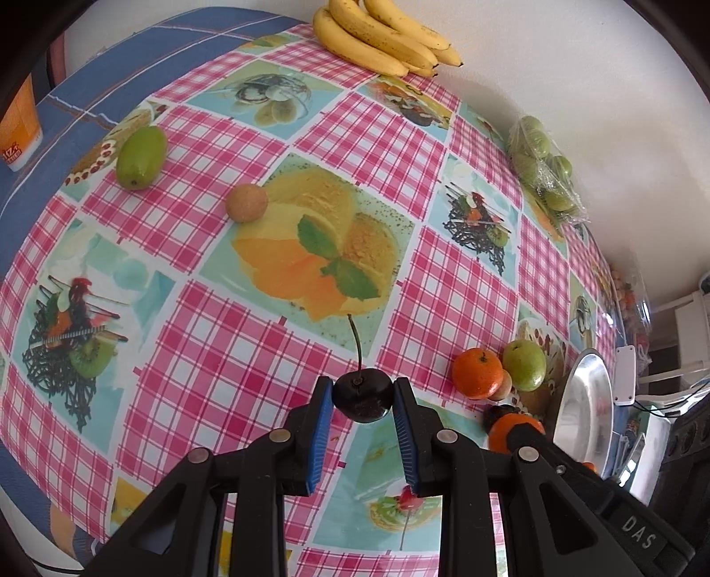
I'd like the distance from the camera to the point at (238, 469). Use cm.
6.3cm
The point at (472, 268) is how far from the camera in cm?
22.5cm
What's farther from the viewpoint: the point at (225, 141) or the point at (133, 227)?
The point at (225, 141)
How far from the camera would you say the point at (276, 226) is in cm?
16.5cm
